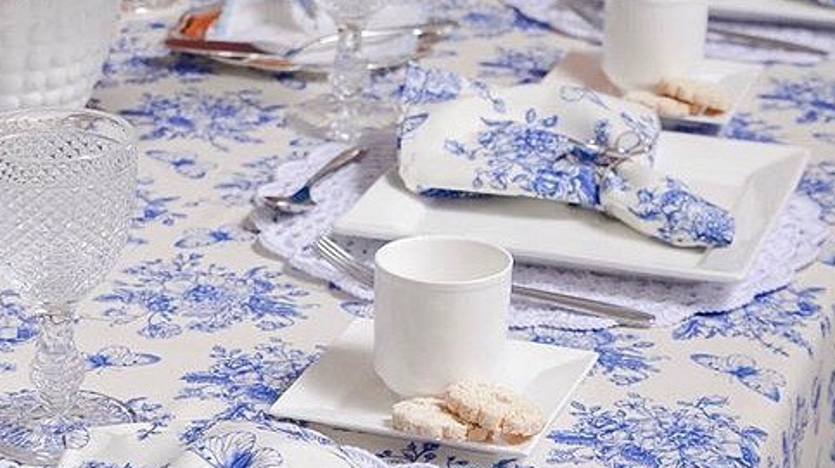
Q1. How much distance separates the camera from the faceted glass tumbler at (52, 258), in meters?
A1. I'd say 1.660m.

